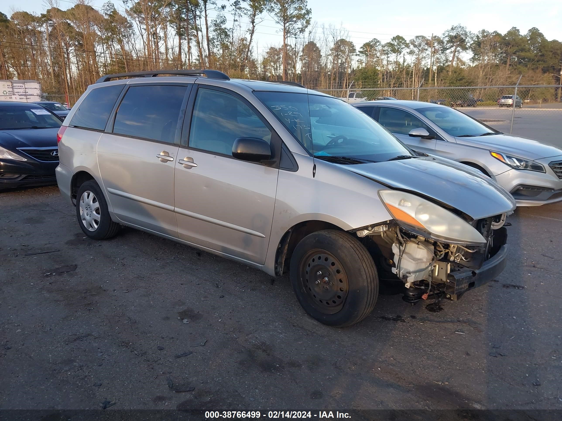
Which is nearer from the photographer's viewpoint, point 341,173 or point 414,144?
point 341,173

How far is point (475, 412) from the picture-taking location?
2.41m

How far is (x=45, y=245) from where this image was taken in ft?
16.7

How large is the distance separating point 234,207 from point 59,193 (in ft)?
18.7

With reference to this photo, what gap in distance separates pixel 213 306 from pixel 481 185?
2417 mm

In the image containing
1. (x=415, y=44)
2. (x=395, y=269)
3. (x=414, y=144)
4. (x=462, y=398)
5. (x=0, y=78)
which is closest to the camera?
(x=462, y=398)

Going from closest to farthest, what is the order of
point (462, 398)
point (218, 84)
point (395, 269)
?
1. point (462, 398)
2. point (395, 269)
3. point (218, 84)

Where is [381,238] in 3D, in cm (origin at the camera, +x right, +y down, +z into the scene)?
(74, 21, 317)

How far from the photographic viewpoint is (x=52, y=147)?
25.7 ft

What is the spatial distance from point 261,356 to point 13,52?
53.1m

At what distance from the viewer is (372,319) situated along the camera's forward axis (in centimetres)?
345

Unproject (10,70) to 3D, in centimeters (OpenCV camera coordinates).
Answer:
(-2914, -1512, 4638)

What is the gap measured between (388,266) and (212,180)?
1658 mm

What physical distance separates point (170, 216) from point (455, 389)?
2867 millimetres

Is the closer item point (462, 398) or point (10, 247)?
point (462, 398)

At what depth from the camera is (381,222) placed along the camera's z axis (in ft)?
9.61

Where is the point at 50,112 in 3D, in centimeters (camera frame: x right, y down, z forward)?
(-506, -215, 943)

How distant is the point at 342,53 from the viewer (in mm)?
37125

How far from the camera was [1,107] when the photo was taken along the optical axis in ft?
28.2

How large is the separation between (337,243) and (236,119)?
1488mm

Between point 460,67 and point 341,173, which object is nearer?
point 341,173

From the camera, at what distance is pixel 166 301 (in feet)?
12.2

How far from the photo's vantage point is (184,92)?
13.7 ft
